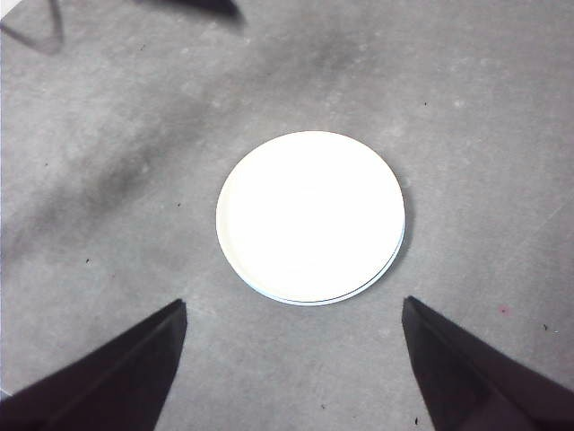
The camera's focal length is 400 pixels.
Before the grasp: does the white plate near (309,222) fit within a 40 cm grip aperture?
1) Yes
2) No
1)

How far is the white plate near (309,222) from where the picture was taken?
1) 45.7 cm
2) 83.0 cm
1)

